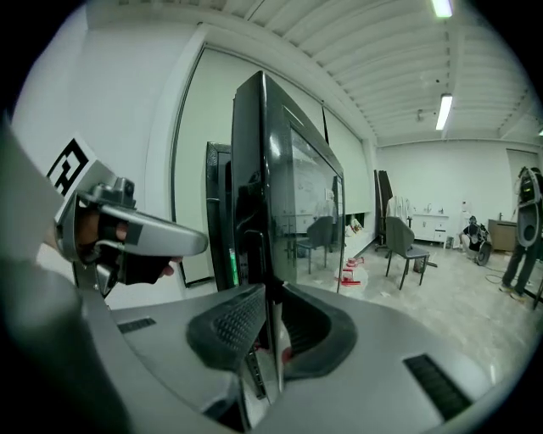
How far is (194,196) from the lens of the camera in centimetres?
72.2

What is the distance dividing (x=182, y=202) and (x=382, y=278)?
228.3 centimetres

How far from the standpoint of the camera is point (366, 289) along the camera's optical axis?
1.189 metres

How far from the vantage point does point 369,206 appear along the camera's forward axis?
2739mm

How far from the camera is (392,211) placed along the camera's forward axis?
2127mm

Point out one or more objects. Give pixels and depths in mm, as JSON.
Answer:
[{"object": "door", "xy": [263, 178], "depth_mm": 95}]

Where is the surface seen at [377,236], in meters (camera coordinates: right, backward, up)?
(2.724, -2.845, -0.472)

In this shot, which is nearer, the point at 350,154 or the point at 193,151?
the point at 193,151

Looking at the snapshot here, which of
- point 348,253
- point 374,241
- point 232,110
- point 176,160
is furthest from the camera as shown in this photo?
point 374,241

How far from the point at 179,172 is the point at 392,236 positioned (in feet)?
6.881

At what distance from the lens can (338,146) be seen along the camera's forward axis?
183.1cm

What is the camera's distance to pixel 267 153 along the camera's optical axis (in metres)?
0.095

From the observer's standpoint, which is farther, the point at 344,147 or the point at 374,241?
the point at 374,241

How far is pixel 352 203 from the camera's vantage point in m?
2.149

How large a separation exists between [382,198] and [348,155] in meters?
1.444

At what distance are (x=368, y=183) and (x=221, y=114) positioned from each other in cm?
329.5

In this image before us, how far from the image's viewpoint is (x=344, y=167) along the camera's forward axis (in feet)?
6.323

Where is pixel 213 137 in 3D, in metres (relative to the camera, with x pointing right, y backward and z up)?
(-0.421, -0.753, 0.558)
